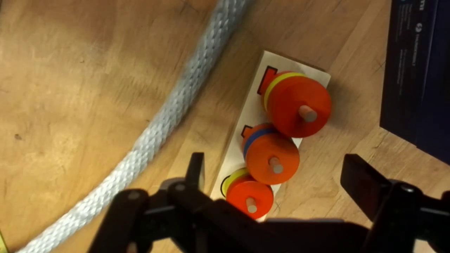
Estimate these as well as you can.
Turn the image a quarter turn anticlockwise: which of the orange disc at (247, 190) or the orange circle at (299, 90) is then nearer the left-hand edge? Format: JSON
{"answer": "the orange circle"}
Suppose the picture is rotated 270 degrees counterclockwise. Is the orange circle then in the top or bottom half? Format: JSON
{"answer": "bottom"}
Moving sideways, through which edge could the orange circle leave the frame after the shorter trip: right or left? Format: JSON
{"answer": "right"}
